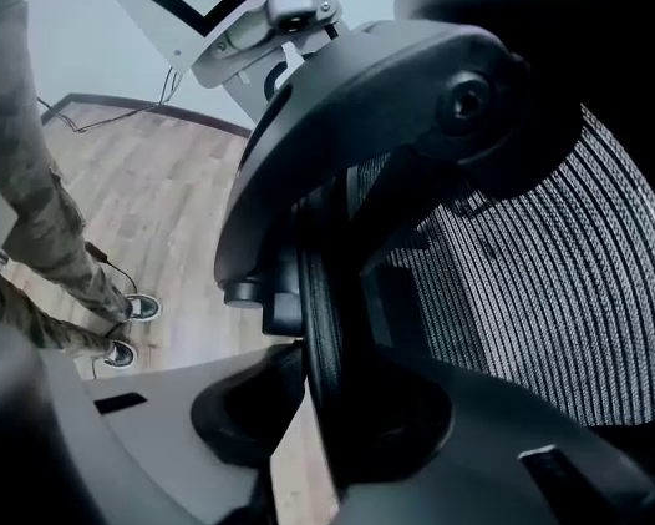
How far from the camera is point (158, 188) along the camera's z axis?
80.2 centimetres

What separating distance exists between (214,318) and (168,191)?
30.15 inches

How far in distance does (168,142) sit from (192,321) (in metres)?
1.223

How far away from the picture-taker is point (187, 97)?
0.939m

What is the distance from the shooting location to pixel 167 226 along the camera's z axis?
2.545 feet

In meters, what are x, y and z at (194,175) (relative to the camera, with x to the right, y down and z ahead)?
(-0.835, -0.535, 0.957)

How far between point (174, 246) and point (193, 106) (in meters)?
1.225

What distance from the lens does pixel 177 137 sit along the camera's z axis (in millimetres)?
970

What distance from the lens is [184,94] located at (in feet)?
2.981

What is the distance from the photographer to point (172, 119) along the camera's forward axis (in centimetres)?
98.8

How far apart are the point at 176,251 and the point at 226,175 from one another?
2.051ft

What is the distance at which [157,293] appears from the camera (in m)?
0.658

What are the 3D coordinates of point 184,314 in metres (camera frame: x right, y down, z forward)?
(-0.620, 0.240, 0.698)

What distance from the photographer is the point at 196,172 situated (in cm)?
96.9

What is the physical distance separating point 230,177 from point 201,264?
25.50 inches

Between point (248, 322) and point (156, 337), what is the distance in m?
0.414

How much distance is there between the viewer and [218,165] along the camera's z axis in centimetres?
108.1

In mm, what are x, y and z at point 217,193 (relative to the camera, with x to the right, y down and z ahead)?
(-674, -410, 1001)
